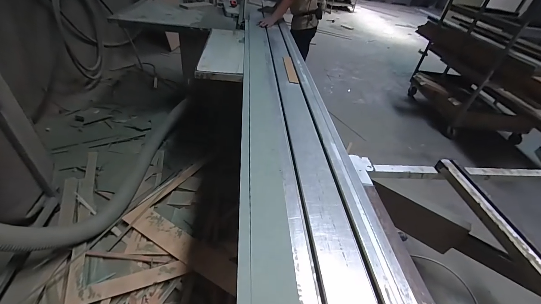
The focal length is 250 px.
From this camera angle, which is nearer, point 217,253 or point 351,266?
point 351,266

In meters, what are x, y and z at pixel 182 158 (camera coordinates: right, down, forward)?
(-0.755, 0.053, 2.127)

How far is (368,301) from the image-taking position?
0.529m

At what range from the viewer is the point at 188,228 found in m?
1.530

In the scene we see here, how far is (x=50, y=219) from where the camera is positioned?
1401mm

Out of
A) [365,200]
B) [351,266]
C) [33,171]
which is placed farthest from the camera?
[33,171]

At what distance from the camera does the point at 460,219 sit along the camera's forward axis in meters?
1.351

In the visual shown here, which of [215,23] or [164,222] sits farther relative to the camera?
[215,23]

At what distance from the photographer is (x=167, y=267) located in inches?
51.00

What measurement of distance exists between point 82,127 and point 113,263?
54.46 inches

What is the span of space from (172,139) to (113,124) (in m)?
0.590

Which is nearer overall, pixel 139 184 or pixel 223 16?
pixel 139 184

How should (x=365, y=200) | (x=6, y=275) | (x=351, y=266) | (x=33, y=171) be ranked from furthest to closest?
(x=33, y=171), (x=6, y=275), (x=365, y=200), (x=351, y=266)

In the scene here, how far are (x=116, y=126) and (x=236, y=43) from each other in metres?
1.329

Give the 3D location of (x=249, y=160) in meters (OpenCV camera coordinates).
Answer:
(-0.071, 0.029, 0.825)

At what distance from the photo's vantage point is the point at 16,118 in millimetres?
1152

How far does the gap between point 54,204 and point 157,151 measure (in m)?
0.703

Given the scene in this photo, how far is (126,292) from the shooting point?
3.861 ft

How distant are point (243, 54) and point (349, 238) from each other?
4.161 feet

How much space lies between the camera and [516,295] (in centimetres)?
129.9

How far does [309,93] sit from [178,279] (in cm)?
116.6

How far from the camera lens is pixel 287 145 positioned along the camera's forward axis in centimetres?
90.2

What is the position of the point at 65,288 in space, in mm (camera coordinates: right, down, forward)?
(-940, 623, 1129)
